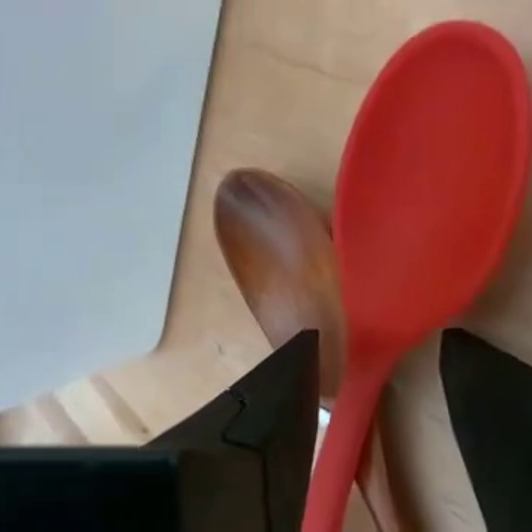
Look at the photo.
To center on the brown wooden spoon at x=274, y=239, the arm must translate left.
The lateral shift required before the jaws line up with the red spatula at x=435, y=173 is 1.0 cm right.
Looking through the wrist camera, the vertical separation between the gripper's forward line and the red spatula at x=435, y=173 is 3.9 cm up.
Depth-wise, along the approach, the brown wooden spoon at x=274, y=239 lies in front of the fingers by 2.1 cm.
